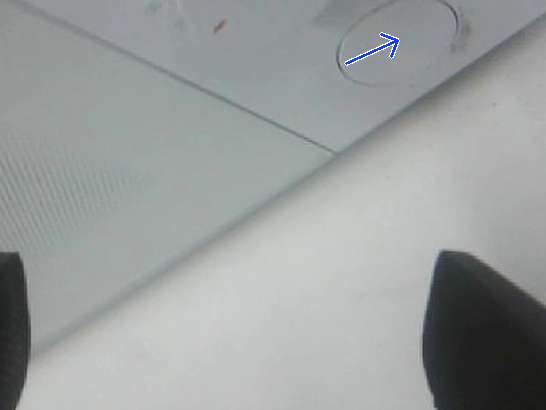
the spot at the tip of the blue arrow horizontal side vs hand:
right
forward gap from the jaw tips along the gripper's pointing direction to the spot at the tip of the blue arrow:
4 inches
